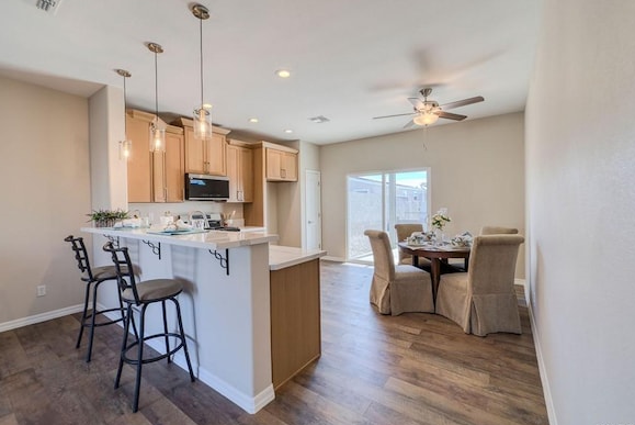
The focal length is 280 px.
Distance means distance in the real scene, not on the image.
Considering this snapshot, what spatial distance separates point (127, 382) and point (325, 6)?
121 inches

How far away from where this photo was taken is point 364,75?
306 centimetres

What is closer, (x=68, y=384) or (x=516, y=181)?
(x=68, y=384)

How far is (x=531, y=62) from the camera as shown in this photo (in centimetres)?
284

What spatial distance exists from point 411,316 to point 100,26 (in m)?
4.00

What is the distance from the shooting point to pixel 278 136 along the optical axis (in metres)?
5.85

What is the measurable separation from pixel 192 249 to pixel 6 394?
1596mm

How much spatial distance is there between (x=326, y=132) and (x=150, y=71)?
324cm

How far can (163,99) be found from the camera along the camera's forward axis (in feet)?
11.9

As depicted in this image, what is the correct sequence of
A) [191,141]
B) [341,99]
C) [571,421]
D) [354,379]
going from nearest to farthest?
[571,421] → [354,379] → [341,99] → [191,141]

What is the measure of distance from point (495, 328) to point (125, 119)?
4.87 metres

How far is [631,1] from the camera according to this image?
75cm

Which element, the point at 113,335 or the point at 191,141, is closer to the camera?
the point at 113,335

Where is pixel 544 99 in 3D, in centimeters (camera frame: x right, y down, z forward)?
(166, -83, 213)

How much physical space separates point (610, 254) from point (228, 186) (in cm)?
480

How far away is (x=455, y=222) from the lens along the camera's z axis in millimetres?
5079

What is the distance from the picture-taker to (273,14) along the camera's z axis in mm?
2043

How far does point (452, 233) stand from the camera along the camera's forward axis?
511 centimetres

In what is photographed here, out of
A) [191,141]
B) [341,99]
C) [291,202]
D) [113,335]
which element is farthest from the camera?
[291,202]

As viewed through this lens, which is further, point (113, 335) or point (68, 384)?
point (113, 335)

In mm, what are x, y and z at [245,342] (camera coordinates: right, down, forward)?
(-469, 832, 1820)

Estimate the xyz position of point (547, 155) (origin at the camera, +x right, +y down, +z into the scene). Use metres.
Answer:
(1.58, -0.40, 2.01)

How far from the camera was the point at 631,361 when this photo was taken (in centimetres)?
75
